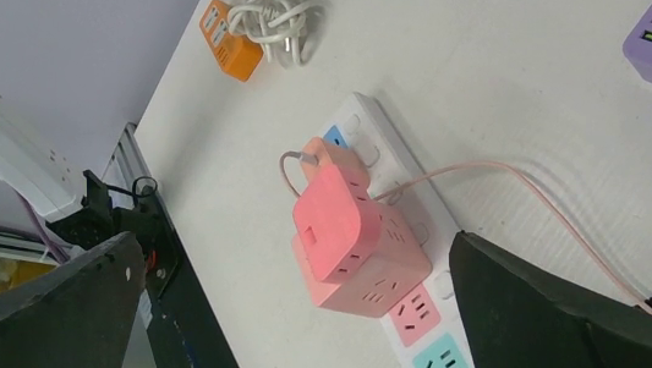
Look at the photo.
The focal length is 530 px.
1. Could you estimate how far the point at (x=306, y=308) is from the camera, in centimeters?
46.8 cm
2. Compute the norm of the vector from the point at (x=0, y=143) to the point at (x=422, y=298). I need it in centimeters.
45.6 cm
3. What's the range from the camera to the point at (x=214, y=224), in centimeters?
62.3 cm
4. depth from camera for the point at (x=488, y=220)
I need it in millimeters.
360 mm
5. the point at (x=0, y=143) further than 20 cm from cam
yes
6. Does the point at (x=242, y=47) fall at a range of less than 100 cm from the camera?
yes
